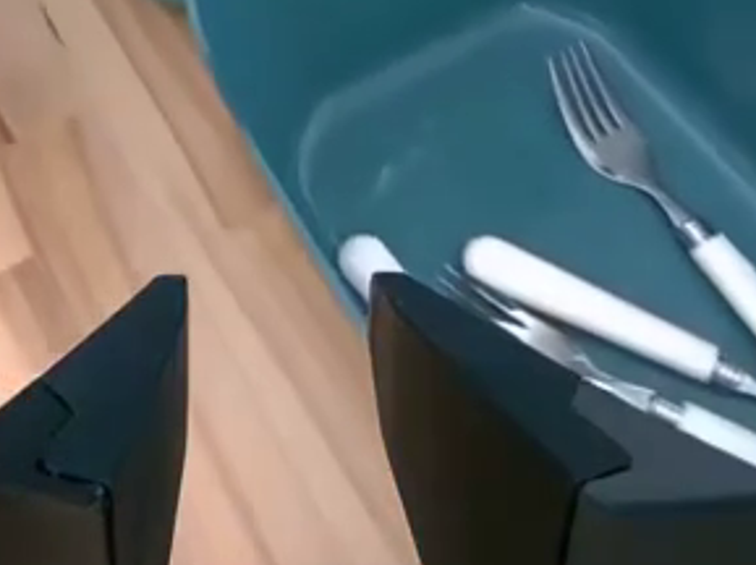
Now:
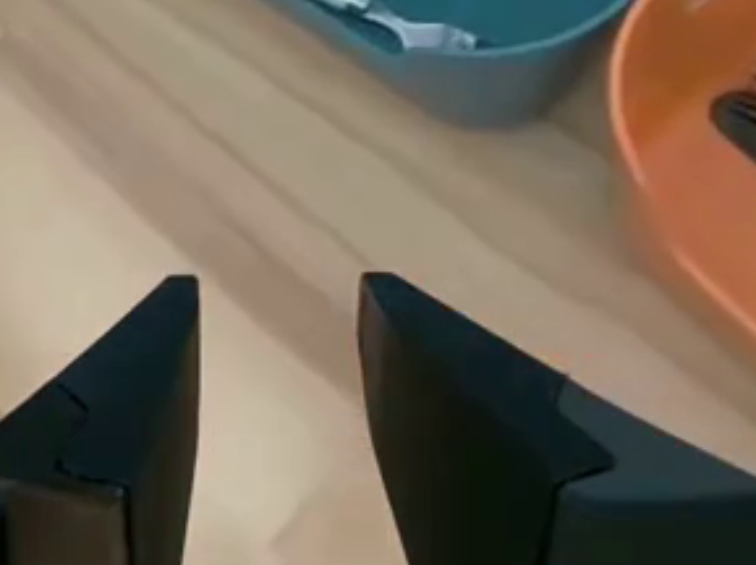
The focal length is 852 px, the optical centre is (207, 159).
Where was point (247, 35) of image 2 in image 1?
[345, 413]
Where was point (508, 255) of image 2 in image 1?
out of view
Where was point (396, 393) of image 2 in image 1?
on the gripper
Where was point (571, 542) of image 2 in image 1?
on the gripper
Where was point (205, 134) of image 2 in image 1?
[242, 534]
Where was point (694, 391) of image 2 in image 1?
out of view
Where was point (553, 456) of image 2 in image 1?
on the gripper
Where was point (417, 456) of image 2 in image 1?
on the gripper
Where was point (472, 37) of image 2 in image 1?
out of view
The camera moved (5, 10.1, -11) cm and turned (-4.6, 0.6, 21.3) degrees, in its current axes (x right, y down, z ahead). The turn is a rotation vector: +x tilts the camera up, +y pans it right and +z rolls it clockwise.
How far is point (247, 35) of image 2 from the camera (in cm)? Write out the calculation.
In image 1: (345, 413)
Lens distortion: small
Corrected for the turn = (345, 413) rotated by (4.6, -0.6, -21.3) degrees = (402, 277)
Disparity in y = 277 - 35 = 242 px
Pixels from centre = 277 - 159 = 118 px
Depth = (focal length · move down - pixels from centre · move ahead) / disparity = (852 · 10.1 - 118 · (-11)) / 242 = (8605.2 - (-1298)) / 242 = 9903.2 / 242 = 40.9 cm
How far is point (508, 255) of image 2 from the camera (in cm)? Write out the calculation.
In image 1: out of view, so can't triangulate
Depth ≈ 34.6 cm
